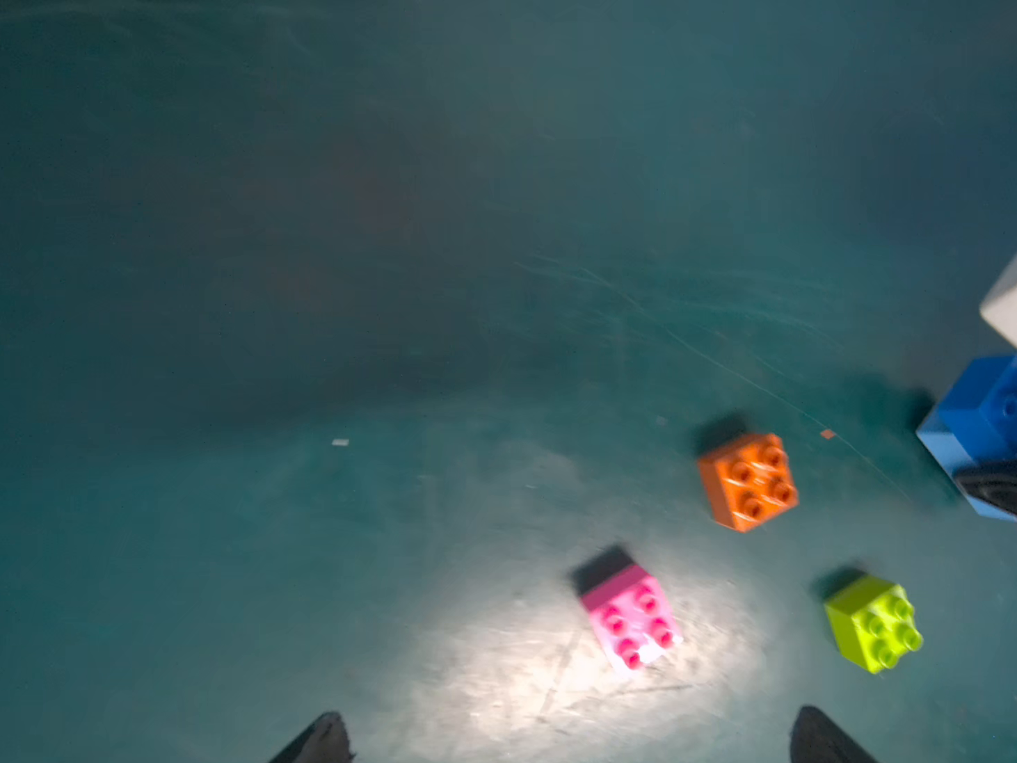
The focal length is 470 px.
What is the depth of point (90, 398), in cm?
16.1
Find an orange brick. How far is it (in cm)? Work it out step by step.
Position in the image: (746, 471)
Opposite edges: (708, 495), (789, 469)
Size in the image = sqrt((789 - 708)**2 + (495 - 469)**2) = 85 px
True size ~ 3.7 cm
Depth = focal length * true size / size in the image = 470 * 3.7 / 85 = 20.5 cm
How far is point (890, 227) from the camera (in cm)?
23.1
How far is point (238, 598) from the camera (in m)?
0.176
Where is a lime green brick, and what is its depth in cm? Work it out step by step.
Position in the image: (871, 613)
Opposite edges: (837, 643), (910, 605)
Size in the image = sqrt((910 - 837)**2 + (643 - 605)**2) = 82 px
True size ~ 3.9 cm
Depth = focal length * true size / size in the image = 470 * 3.9 / 82 = 22.4 cm
